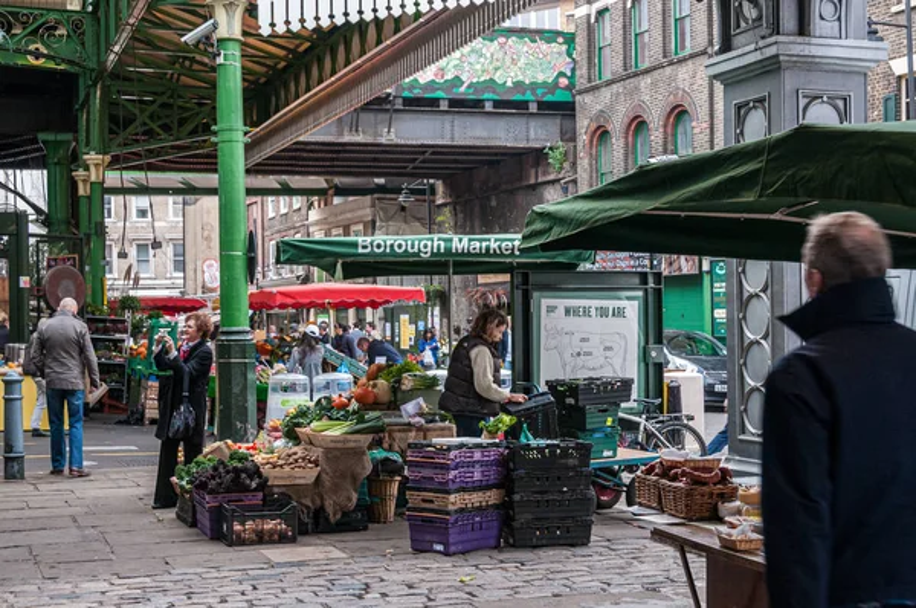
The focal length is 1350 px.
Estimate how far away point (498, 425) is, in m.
10.383
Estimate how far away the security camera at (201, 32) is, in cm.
1368.0
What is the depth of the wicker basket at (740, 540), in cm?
584.4
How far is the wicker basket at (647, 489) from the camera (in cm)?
906.2
